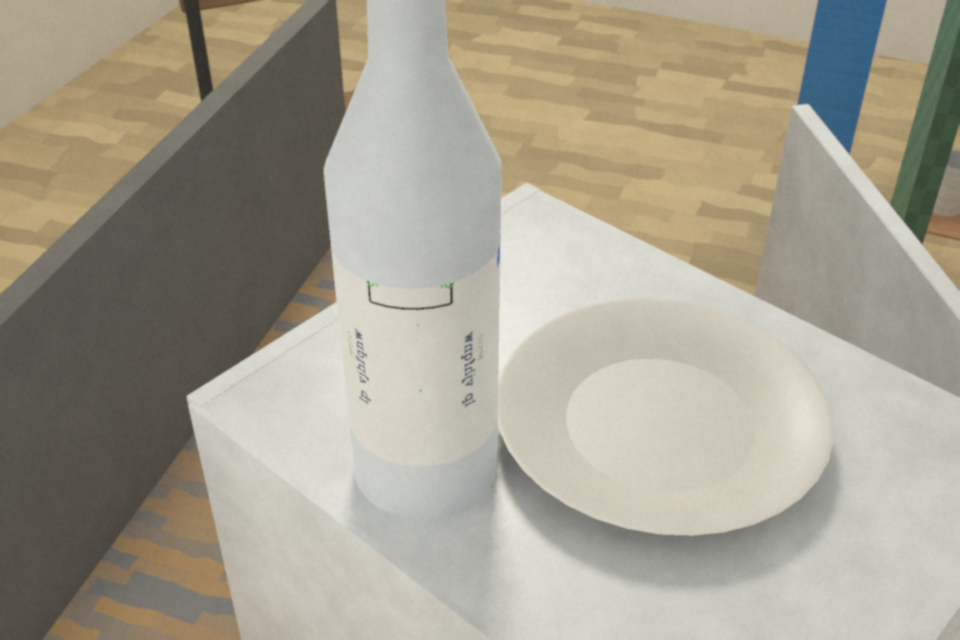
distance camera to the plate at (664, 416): 0.638 m
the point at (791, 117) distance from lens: 0.910 m
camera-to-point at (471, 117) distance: 0.473 m
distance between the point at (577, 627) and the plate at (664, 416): 0.146 m
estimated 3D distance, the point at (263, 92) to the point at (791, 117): 0.453 m
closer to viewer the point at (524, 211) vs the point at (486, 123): the point at (524, 211)
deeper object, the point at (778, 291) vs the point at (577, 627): the point at (778, 291)
